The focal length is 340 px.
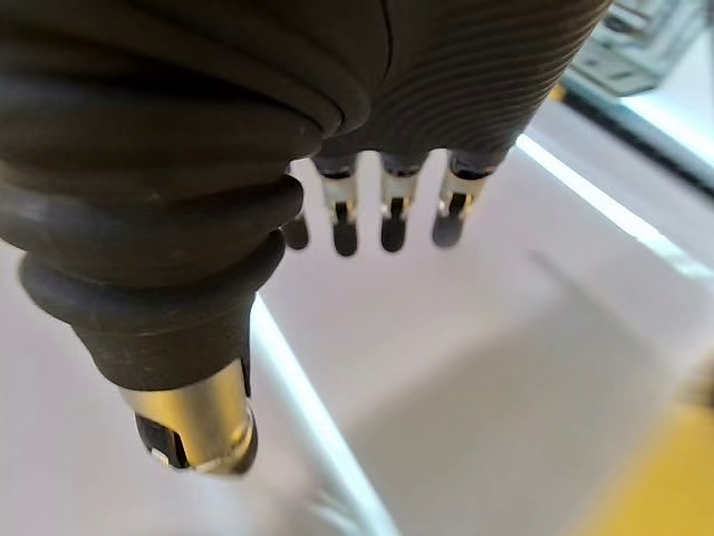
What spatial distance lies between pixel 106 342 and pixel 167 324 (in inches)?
0.65

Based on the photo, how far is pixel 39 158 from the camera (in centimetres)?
4.0

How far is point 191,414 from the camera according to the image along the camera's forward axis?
8.3 centimetres

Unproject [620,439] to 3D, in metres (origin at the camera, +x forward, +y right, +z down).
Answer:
(0.257, 0.209, 0.121)

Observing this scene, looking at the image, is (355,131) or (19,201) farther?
(355,131)

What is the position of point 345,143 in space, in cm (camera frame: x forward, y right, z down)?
(9.7, -0.1, -4.0)

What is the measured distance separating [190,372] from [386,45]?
7.5cm

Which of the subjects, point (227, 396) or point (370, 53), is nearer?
point (370, 53)

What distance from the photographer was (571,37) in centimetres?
6.2

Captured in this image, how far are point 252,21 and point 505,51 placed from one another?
1.89 inches

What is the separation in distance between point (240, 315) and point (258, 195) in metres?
0.028

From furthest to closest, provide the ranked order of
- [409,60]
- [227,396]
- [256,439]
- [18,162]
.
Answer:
[256,439]
[227,396]
[409,60]
[18,162]

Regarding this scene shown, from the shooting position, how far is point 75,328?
0.065m

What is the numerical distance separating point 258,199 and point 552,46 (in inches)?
2.44

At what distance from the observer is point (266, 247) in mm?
71

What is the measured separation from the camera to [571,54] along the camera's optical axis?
0.228 ft

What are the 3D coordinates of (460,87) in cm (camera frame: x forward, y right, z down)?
(7.1, 2.4, -4.1)

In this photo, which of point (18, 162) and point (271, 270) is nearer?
point (18, 162)

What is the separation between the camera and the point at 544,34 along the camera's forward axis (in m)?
0.060

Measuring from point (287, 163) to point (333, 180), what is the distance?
7.2 centimetres

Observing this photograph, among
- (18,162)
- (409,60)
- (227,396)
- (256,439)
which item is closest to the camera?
(18,162)

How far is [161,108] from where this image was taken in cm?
4.1

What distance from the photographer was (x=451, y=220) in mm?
156
